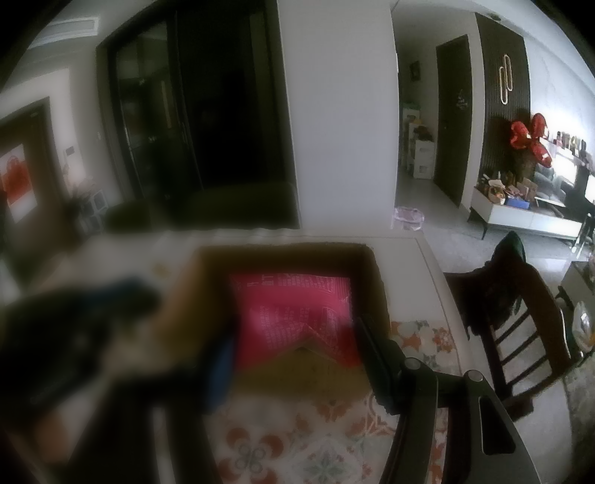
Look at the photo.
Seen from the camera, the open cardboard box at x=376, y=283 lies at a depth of 226 mm.
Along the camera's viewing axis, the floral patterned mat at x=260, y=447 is 196 mm out.
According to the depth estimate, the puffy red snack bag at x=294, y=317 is 104 mm from the camera.
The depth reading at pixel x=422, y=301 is 366 mm.
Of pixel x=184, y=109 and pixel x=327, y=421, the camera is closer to pixel x=327, y=421.
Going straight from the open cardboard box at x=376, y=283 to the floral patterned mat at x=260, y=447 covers 248 mm.
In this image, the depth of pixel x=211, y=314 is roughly 320 mm.
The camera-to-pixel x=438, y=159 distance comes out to 2660 mm.
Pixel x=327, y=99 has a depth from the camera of 1042 mm.
